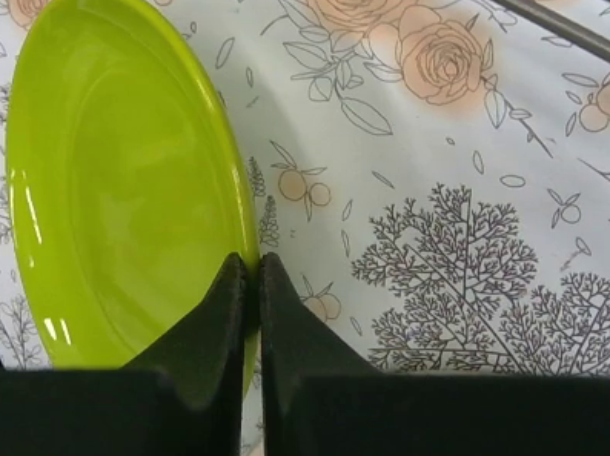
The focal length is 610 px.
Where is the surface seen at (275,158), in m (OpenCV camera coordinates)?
(-0.011, -0.026, 0.222)

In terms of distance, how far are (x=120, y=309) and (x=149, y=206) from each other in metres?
0.047

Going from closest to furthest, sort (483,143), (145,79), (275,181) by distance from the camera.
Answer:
(145,79) < (483,143) < (275,181)

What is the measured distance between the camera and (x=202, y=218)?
17.8cm

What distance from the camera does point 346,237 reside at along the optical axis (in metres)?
0.219

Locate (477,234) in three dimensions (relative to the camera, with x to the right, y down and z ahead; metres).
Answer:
(0.057, 0.002, 0.205)

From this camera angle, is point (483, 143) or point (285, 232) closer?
point (483, 143)

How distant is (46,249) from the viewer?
0.770ft

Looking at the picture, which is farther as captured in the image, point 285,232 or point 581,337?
point 285,232

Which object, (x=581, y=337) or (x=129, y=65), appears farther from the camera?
(x=581, y=337)

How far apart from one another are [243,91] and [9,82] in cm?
11.3

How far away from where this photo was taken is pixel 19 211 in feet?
0.769

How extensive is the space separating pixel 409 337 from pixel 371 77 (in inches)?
3.61

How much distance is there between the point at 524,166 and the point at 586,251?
3.2 centimetres

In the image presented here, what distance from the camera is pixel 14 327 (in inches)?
10.91

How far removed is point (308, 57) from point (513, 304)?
0.109 metres

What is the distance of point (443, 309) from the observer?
213 millimetres

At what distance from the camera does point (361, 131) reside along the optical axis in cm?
21.0

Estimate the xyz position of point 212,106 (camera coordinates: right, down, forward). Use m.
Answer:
(-0.022, -0.028, 0.139)

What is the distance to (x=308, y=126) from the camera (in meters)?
0.216

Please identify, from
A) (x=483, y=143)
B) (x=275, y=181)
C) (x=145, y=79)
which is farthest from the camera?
(x=275, y=181)

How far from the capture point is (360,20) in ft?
0.666

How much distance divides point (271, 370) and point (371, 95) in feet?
0.471
